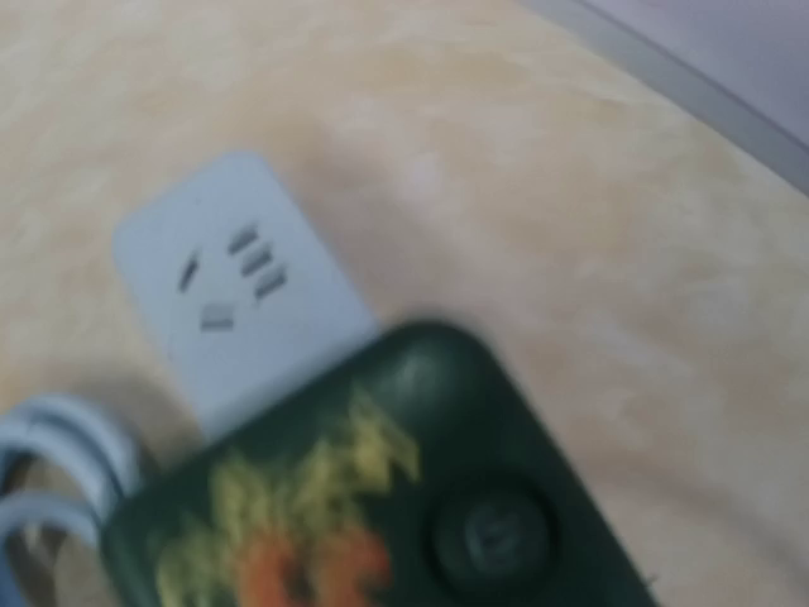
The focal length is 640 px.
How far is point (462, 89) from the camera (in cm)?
19.8
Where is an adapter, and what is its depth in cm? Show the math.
Position in the image: (248, 306)
Edges: (153, 338), (317, 235)
Apparent size = √((317 - 153)² + (338 - 235)²) = 194 px
True size ≈ 4.4 cm
Distance = focal length · true size / apparent size = 640 · 4.4 / 194 = 14.5 cm
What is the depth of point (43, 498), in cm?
14.9
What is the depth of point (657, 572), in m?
0.152
